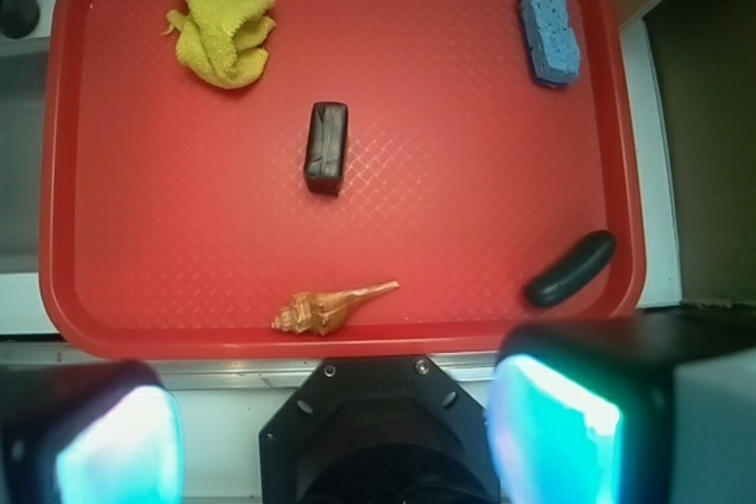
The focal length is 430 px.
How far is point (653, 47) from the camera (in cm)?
30.5
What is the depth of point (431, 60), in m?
0.30
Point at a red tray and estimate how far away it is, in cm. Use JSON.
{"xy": [467, 294], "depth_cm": 28.6}
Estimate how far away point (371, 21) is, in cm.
30.0
